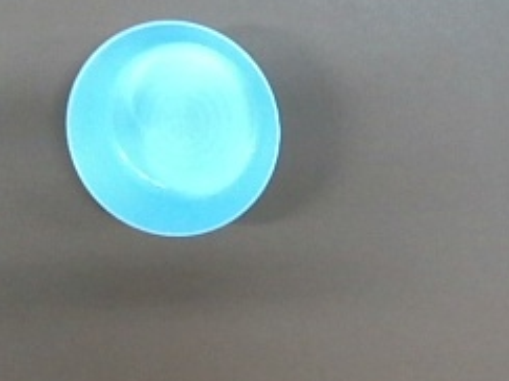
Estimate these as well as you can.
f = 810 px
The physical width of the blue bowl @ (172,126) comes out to 12.3 cm.
